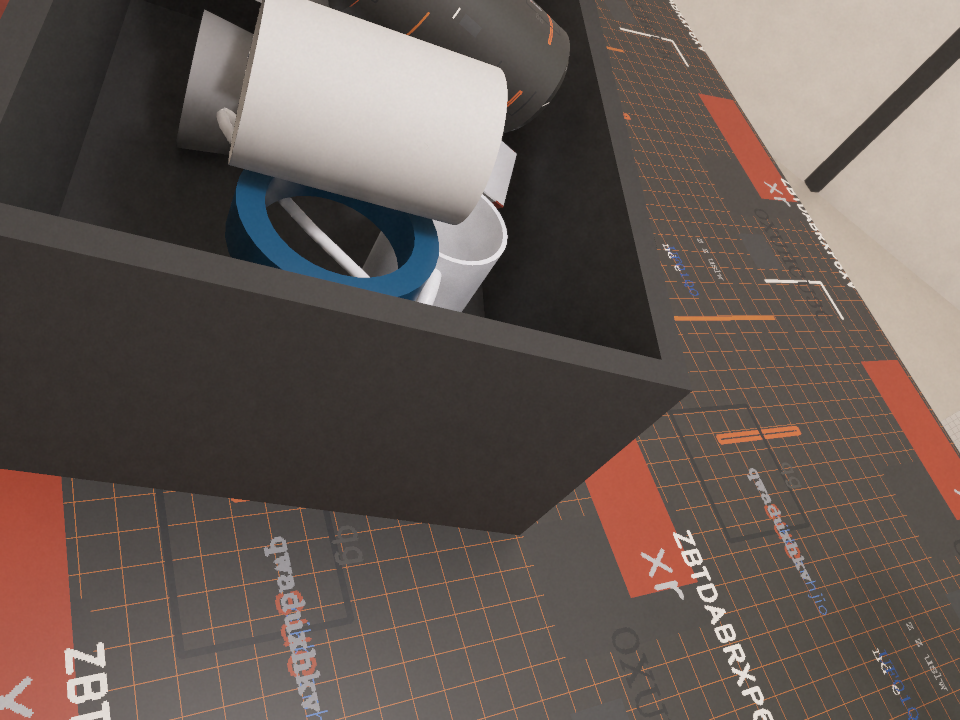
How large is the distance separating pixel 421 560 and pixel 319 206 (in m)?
0.257

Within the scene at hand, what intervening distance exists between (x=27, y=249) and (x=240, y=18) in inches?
16.47

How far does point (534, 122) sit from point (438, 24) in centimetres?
15.6

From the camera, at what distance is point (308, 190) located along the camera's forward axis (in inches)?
16.76

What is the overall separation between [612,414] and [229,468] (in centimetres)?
18.7

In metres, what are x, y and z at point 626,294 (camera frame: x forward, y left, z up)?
(0.402, -0.073, 0.033)

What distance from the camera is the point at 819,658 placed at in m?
0.532

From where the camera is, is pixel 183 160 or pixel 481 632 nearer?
pixel 481 632

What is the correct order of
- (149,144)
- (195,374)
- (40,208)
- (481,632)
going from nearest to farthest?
(195,374), (40,208), (481,632), (149,144)

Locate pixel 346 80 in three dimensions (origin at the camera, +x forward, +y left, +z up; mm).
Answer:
(340, 56, 118)

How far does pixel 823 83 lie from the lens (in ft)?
7.085

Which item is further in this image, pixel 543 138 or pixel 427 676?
pixel 543 138

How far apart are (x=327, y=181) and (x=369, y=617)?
8.70 inches

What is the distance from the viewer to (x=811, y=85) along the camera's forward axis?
217.7cm

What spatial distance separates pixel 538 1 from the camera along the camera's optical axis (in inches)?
23.42

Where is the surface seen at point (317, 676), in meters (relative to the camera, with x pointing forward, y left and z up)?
(0.391, 0.079, -0.153)

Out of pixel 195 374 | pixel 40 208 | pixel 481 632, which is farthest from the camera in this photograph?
pixel 481 632

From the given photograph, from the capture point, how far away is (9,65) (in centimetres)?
29.7

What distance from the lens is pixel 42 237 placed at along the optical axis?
0.264m

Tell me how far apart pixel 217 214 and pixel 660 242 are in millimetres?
386

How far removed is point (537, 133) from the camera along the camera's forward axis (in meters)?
0.547

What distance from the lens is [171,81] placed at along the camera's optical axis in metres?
0.565

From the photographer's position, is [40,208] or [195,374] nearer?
[195,374]
